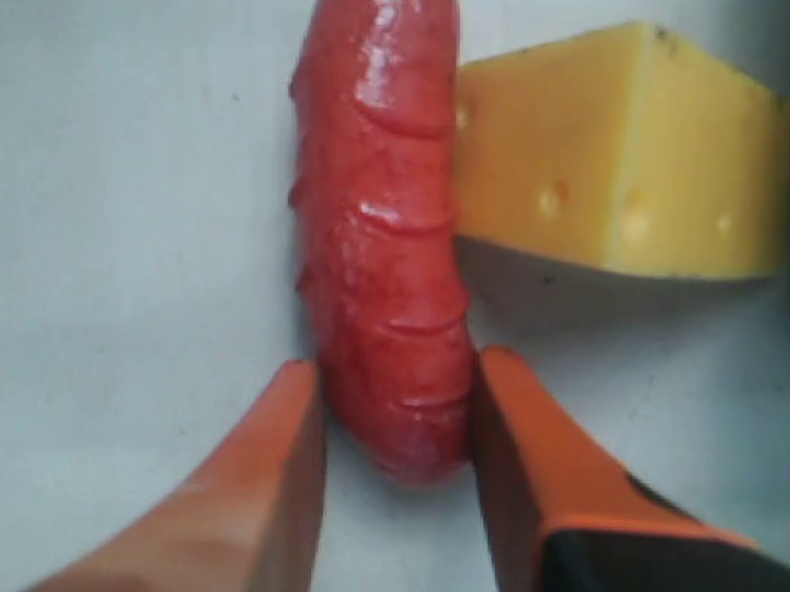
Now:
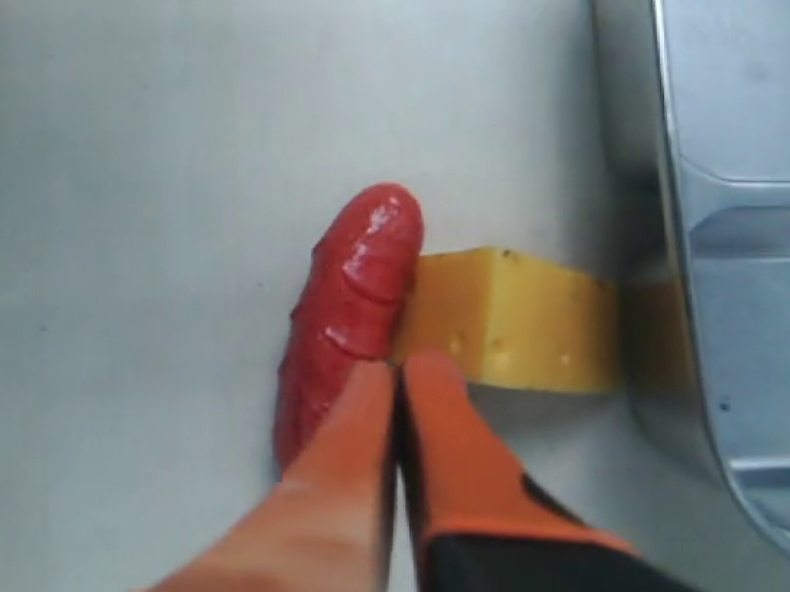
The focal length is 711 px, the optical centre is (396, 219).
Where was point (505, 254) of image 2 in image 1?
[660, 35]
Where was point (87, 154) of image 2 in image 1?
out of view
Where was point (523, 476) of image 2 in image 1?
on the gripper
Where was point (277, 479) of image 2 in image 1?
on the gripper
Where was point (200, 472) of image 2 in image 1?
[152, 366]
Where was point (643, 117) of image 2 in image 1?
out of view
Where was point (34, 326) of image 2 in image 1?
out of view
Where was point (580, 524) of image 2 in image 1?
on the gripper
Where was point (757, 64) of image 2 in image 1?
out of view
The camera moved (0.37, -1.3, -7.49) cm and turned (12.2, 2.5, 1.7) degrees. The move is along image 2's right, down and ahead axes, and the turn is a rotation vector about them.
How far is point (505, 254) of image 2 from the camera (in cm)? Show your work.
In image 1: (660, 35)
Lens distortion: small
With the camera's turn undone = (660, 35) rotated by (-12.2, -2.5, -1.7) degrees = (614, 185)
Shift in x = 614 − 505 = 109 px
Pixels from centre = 614 − 396 = 218 px
Depth = (focal length × move right − pixels from centre × move ahead) / shift = (711 × 0.37 − 218 × (-7.49)) / 109 = (263.07 − (-1632.82)) / 109 = 1895.89 / 109 = 17.4 cm
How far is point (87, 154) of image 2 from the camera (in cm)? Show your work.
In image 1: out of view, so can't triangulate
Depth by eye ≈ 21.4 cm
